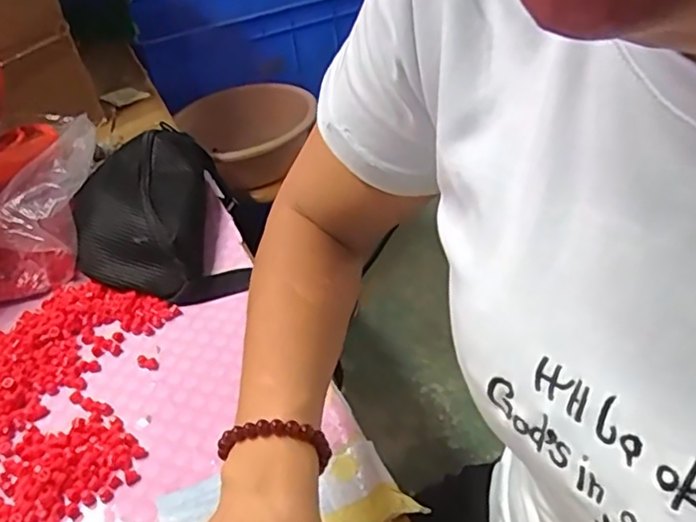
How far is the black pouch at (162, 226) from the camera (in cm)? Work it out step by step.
Endpoints: (71, 203), (235, 203)
Actual size ~ 18.2 cm
Size in pixels = 235 - 71 = 164 px
Focal length ~ 620 px
Distance = focal length * actual size / size in pixels = 620 * 18.2 / 164 = 68.8 cm
